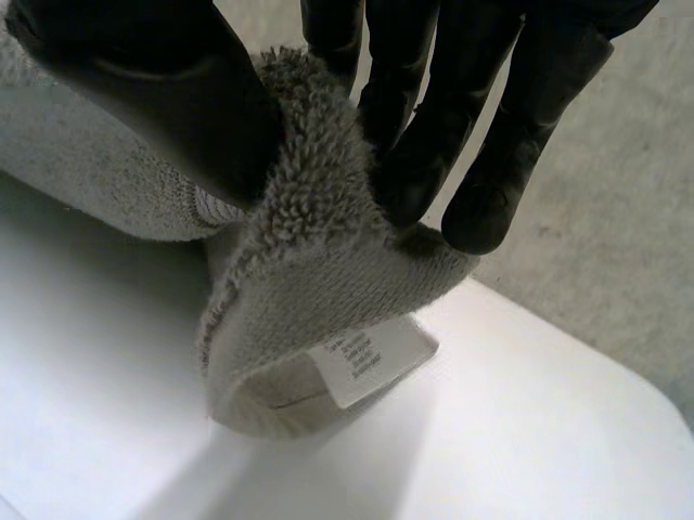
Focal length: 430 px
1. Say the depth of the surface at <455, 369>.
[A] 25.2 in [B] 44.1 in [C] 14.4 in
[C]
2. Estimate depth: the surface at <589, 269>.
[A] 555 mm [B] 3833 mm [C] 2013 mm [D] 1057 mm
[A]
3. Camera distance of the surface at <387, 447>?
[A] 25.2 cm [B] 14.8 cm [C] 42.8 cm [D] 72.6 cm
[A]
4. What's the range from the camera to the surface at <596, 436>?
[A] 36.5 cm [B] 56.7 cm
[A]
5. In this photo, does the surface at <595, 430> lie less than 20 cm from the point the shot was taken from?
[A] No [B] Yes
[A]
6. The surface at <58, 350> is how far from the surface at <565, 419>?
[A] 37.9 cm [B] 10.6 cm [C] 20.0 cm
[A]
